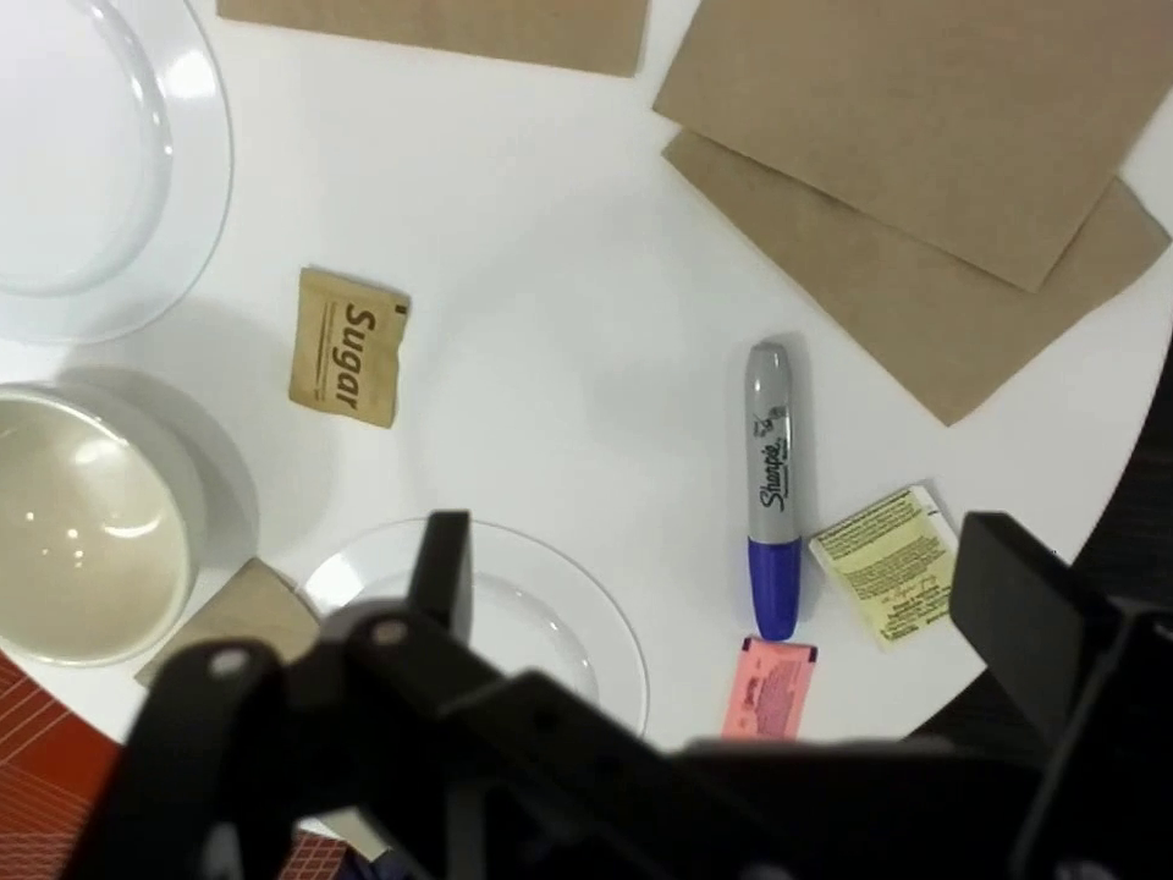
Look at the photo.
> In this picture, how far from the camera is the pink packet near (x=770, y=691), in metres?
The pink packet near (x=770, y=691) sits about 0.435 m away.
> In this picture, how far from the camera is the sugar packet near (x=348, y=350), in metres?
The sugar packet near (x=348, y=350) sits about 0.389 m away.
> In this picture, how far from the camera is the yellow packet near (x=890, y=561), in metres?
The yellow packet near (x=890, y=561) sits about 0.401 m away.
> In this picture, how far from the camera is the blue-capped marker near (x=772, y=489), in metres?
The blue-capped marker near (x=772, y=489) sits about 0.384 m away.
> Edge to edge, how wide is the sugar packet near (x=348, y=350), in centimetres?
I'd estimate 4.6 cm.
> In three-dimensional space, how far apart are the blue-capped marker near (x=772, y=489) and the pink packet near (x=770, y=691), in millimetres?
Looks like 114 mm.
